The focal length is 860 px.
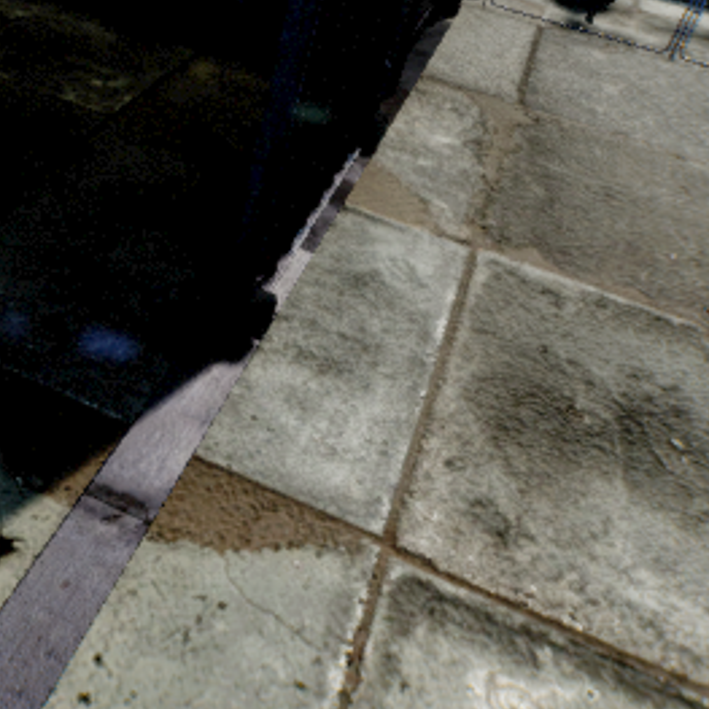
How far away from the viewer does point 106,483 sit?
5757 mm

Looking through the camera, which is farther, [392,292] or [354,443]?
[392,292]

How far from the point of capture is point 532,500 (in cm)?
683

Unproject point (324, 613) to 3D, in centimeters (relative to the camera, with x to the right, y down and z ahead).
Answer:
(-23, 153, 562)

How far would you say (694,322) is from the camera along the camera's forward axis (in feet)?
30.5

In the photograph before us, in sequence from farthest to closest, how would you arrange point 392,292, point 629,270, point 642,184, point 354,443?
point 642,184 > point 629,270 > point 392,292 > point 354,443

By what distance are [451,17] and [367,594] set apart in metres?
12.1

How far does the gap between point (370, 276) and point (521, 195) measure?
299 cm

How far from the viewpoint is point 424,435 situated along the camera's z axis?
23.0ft

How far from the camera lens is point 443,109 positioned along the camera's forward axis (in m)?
12.0

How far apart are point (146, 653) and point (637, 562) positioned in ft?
11.5

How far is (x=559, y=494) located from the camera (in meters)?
6.96

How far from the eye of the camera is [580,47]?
1550cm

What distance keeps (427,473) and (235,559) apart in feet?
5.56

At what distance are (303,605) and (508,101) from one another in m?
9.21

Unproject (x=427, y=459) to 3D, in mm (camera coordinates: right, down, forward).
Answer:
(494, 736, 6837)

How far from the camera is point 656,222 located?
35.5ft

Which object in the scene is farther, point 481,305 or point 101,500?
point 481,305

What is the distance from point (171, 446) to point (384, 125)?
5.84 meters

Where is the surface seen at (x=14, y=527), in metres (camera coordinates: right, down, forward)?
(-2.14, 1.06, 5.38)

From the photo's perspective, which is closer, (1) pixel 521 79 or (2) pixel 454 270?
(2) pixel 454 270

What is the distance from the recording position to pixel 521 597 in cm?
616

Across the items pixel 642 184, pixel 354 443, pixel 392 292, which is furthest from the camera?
pixel 642 184
